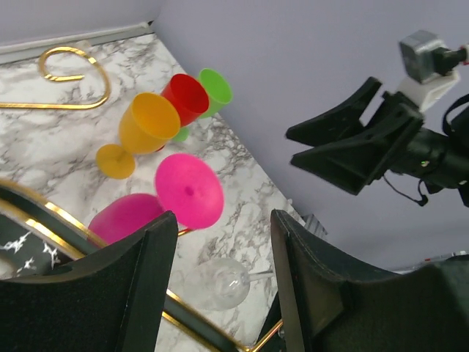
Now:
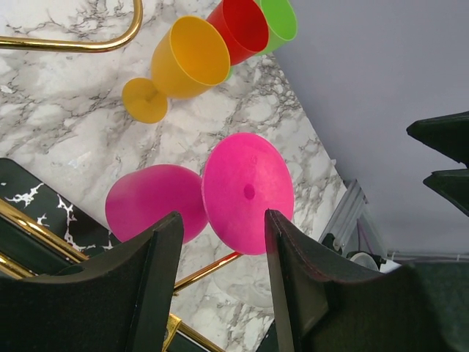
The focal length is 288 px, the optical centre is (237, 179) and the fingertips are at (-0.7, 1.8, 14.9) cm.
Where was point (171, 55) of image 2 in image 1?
[133, 120]
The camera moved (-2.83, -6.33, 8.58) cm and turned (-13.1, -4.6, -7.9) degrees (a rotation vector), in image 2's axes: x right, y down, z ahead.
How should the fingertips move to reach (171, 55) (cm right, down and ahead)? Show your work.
Same point in image 1: (133, 120)
Lens distortion: small
With the camera's turn undone = (133, 120) rotated by (13.1, 4.6, 7.9) degrees = (165, 36)
Shift in y = 36 - 55 = -19 px
Pixels from centre = 36 - 179 = -143 px
Depth = (focal length · move down - pixels from centre · move ahead) / shift = (288 · (-6.33) - (-143) · 8.58) / (-19) = (-1823.04 - (-1226.94)) / (-19) = -596.1 / (-19) = 31.4 cm
Right of the camera = (x - centre x) · depth / focal length = (171 - 237) · 31.4 / 288 = -7.2 cm
Down from the camera = (y - centre y) · depth / focal length = (55 - 179) · 31.4 / 288 = -13.5 cm
Offset = (right, down, depth) - fingertips = (-7.2, -13.5, 31.4) - (-0.7, 1.8, 14.9) = (-6.5, -15.3, 16.5) cm
Between the fingers? no
